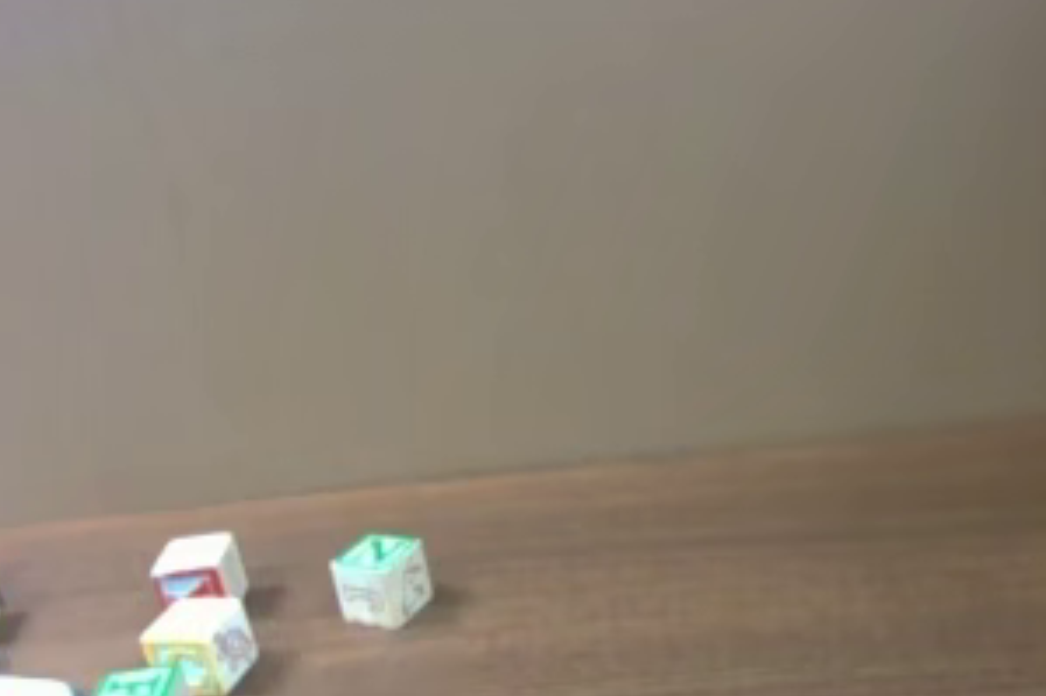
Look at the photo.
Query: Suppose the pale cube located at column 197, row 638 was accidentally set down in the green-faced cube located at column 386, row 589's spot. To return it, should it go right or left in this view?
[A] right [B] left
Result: B
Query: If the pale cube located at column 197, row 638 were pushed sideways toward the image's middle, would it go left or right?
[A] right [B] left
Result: A
